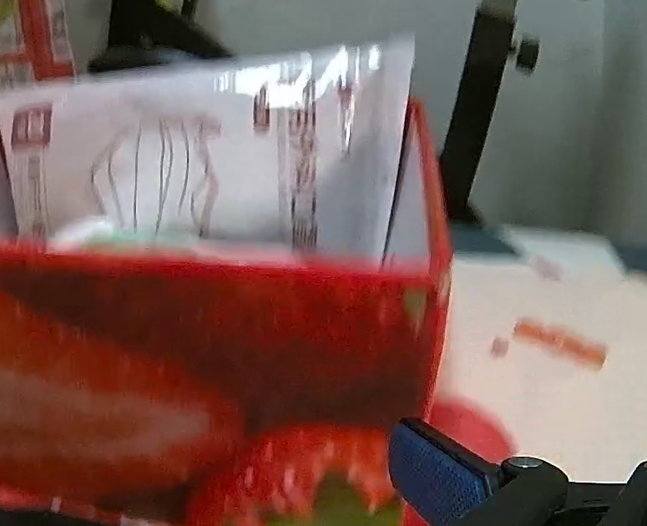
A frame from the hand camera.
From the lens, the surface at (286, 127) is about 35.3 centimeters away.
Measured in 3D, the distance from the surface at (368, 25) to the surface at (410, 481) is 116.3 centimeters.
Measured in 3D, the distance from the surface at (142, 195) to the surface at (273, 174) is 8.2 centimeters.
